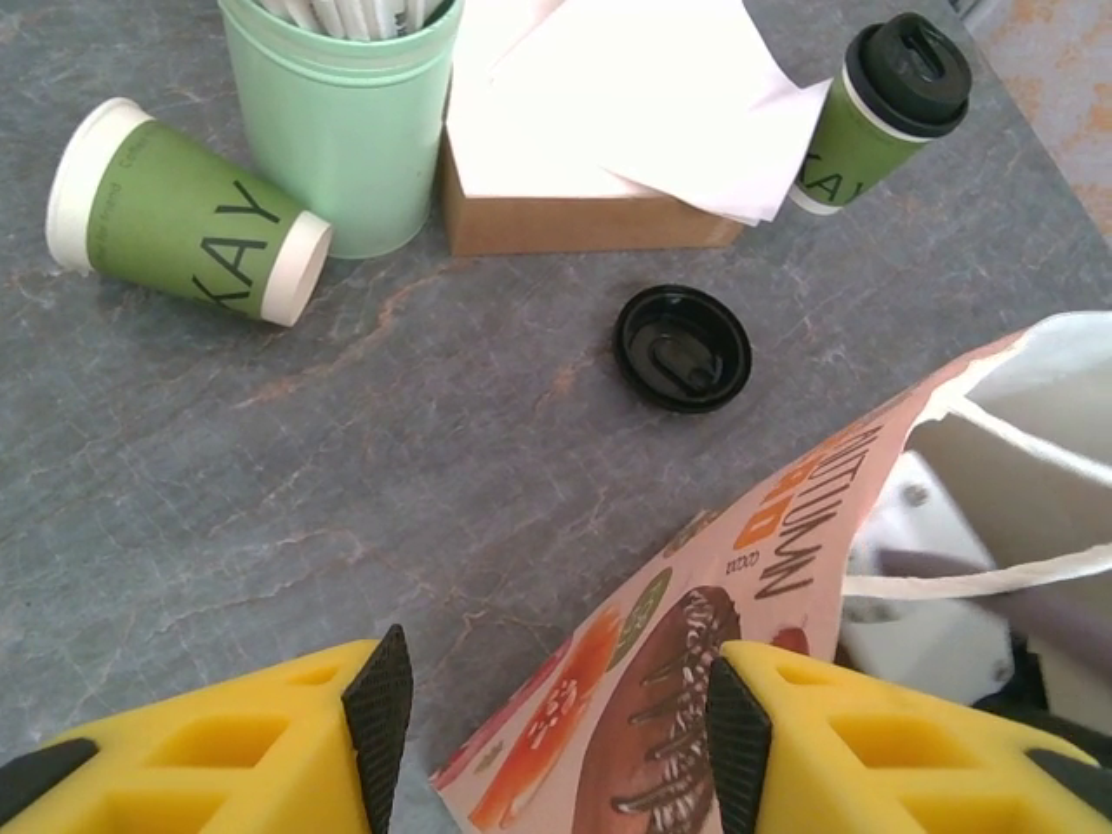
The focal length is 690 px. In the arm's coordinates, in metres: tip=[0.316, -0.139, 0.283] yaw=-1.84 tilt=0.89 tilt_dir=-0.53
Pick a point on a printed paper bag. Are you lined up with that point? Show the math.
Printed paper bag: at (782, 537)
Going straight down, the gripper lands at: (396, 696)
Offset right in the picture ~ 0.064 m
Offset up in the picture ~ 0.030 m
Picture right, in the arm's axes = (cos(yaw), sin(yaw)) = (cos(-1.84), sin(-1.84)) = (-0.266, -0.964)
Picture up, in the arm's axes = (-sin(yaw), cos(yaw)) = (0.964, -0.266)
Move = offset right * picture right + offset up * picture up = 0.064 * (-0.266, -0.964) + 0.030 * (0.964, -0.266) = (0.012, -0.070) m
New position = tip + move = (0.316, -0.139) + (0.012, -0.070) = (0.328, -0.209) m
Length of the move = sqrt(0.012**2 + (-0.070)**2) = 0.071 m
Lined up (within 0.02 m)? 0.071 >= 0.02, so no
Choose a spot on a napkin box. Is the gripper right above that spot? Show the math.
Napkin box: at (574, 218)
Going straight down, the gripper lands at: (396, 696)
Offset right in the picture ~ 0.083 m
Offset up in the picture ~ 0.277 m
Picture right, in the arm's axes = (cos(yaw), sin(yaw)) = (cos(-1.84), sin(-1.84)) = (-0.266, -0.964)
Picture up, in the arm's axes = (-sin(yaw), cos(yaw)) = (0.964, -0.266)
Move = offset right * picture right + offset up * picture up = 0.083 * (-0.266, -0.964) + 0.277 * (0.964, -0.266) = (0.245, -0.154) m
New position = tip + move = (0.316, -0.139) + (0.245, -0.154) = (0.561, -0.293) m
Length of the move = sqrt(0.245**2 + (-0.154)**2) = 0.289 m
Lined up (within 0.02 m)? 0.289 >= 0.02, so no
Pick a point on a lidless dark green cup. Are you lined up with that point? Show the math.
Lidless dark green cup: at (185, 211)
Going straight down, the gripper lands at: (396, 696)
Offset right in the picture ~ -0.122 m
Offset up in the picture ~ 0.211 m
Picture right, in the arm's axes = (cos(yaw), sin(yaw)) = (cos(-1.84), sin(-1.84)) = (-0.266, -0.964)
Picture up, in the arm's axes = (-sin(yaw), cos(yaw)) = (0.964, -0.266)
Move = offset right * picture right + offset up * picture up = -0.122 * (-0.266, -0.964) + 0.211 * (0.964, -0.266) = (0.236, 0.061) m
New position = tip + move = (0.316, -0.139) + (0.236, 0.061) = (0.552, -0.078) m
Length of the move = sqrt(0.236**2 + 0.061**2) = 0.244 m
Lined up (within 0.02 m)? 0.244 >= 0.02, so no
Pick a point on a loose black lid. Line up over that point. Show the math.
Loose black lid: at (681, 348)
Going straight down, the gripper lands at: (396, 696)
Offset right in the picture ~ 0.166 m
Offset up in the picture ~ 0.213 m
Picture right, in the arm's axes = (cos(yaw), sin(yaw)) = (cos(-1.84), sin(-1.84)) = (-0.266, -0.964)
Picture up, in the arm's axes = (-sin(yaw), cos(yaw)) = (0.964, -0.266)
Move = offset right * picture right + offset up * picture up = 0.166 * (-0.266, -0.964) + 0.213 * (0.964, -0.266) = (0.161, -0.217) m
New position = tip + move = (0.316, -0.139) + (0.161, -0.217) = (0.477, -0.356) m
Length of the move = sqrt(0.161**2 + (-0.217)**2) = 0.270 m
Already lined up (within 0.02 m)? 0.270 >= 0.02, so no
